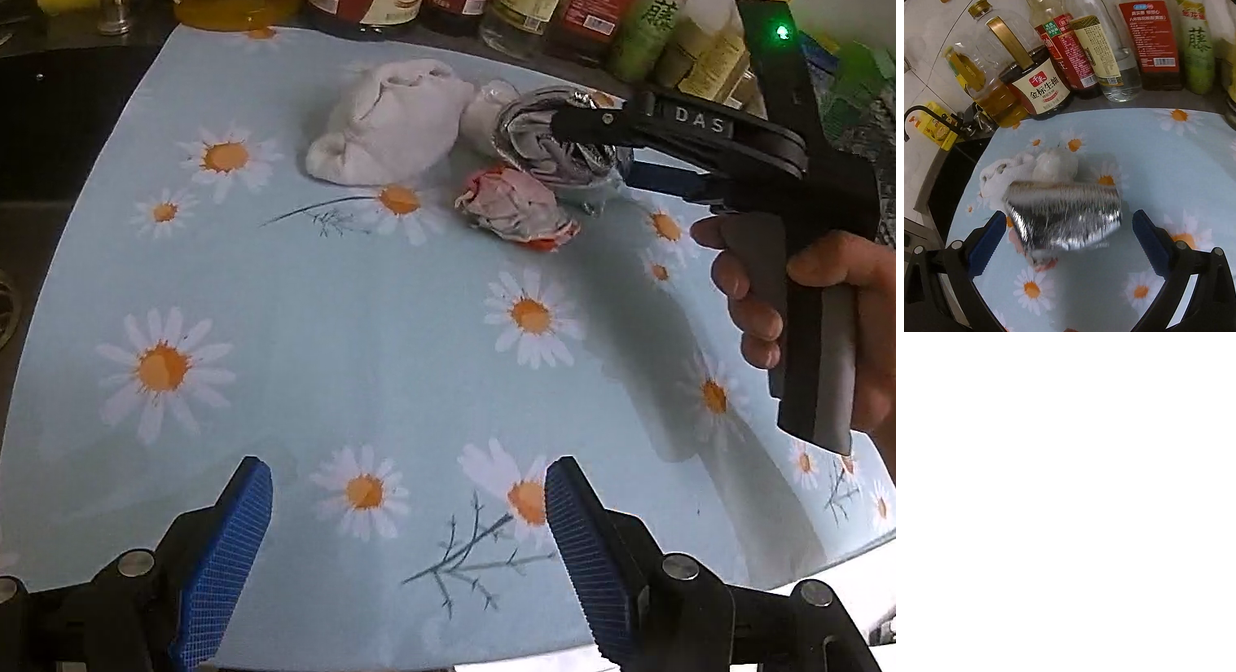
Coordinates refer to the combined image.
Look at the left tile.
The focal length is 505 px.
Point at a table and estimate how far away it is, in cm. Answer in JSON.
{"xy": [329, 325], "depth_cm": 23.0}
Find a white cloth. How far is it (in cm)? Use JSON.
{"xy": [385, 129], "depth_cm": 24.9}
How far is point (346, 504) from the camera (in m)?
0.195
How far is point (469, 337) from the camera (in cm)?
24.6
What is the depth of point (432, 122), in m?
0.259
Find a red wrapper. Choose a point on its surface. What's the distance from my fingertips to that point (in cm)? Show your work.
Where the fingertips would meet: pixel (410, 471), depth ≈ 13.1 cm
Red wrapper: pixel (515, 204), depth ≈ 25.1 cm
Ahead = object depth - fingertip depth = 25.1 - 13.1 = 12.0 cm
Right of the fingertips ≈ 5.4 cm
Down from the fingertips ≈ -10.5 cm
Total distance = √(ahead² + right² + down²) = √(12.0² + 5.4² + (-10.5)²) = 16.8 cm
